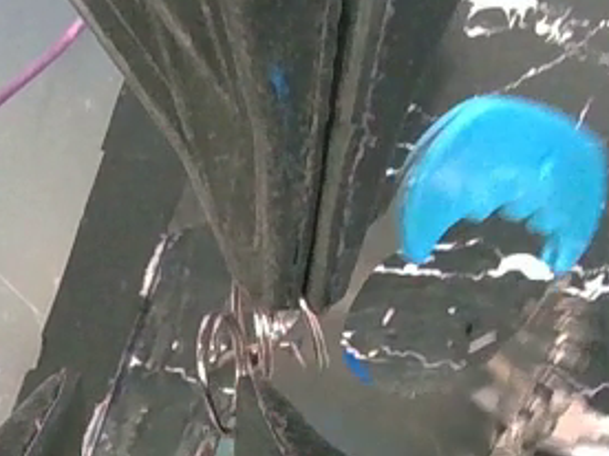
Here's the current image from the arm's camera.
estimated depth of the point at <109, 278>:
17.1 inches.
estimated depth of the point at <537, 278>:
14.0 inches.
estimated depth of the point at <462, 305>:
14.3 inches.
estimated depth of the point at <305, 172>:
4.7 inches.
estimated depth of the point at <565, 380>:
13.3 inches.
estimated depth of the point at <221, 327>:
16.0 inches.
